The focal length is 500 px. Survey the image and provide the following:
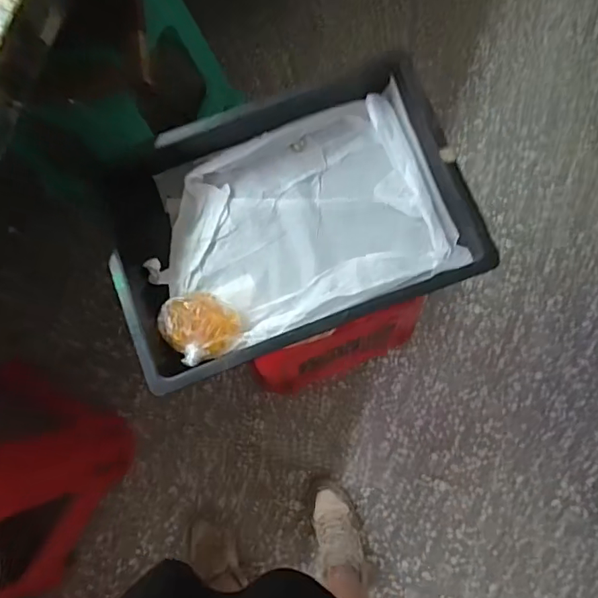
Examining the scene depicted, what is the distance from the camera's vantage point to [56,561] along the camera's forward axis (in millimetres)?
1025

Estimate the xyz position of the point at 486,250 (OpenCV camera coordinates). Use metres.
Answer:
(0.232, -0.059, 0.622)

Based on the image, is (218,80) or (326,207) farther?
(218,80)

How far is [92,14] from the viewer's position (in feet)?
2.502

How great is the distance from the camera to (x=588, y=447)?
1154 millimetres

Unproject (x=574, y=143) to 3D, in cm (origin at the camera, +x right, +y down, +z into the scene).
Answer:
(69.6, -39.3, 127.2)

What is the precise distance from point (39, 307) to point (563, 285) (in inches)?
54.22

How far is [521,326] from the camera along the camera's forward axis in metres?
1.192

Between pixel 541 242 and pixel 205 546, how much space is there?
1055 millimetres

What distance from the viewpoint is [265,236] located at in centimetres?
72.0

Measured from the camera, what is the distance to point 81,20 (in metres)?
0.760

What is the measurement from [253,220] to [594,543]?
106.0 centimetres

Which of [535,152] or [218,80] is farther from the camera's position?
[535,152]

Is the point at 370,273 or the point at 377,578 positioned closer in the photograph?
the point at 370,273

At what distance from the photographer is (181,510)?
1.156 m

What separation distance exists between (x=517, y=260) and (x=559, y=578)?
720 mm

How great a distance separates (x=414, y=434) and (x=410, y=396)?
0.087 m

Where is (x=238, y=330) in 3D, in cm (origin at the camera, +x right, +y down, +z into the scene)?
(-8.1, 4.3, 67.9)

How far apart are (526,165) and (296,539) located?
1057 mm

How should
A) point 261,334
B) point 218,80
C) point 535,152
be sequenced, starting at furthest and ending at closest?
point 535,152, point 218,80, point 261,334

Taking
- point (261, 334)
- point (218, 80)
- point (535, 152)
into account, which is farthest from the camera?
point (535, 152)

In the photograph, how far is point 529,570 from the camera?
111.5cm

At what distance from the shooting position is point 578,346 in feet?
3.928
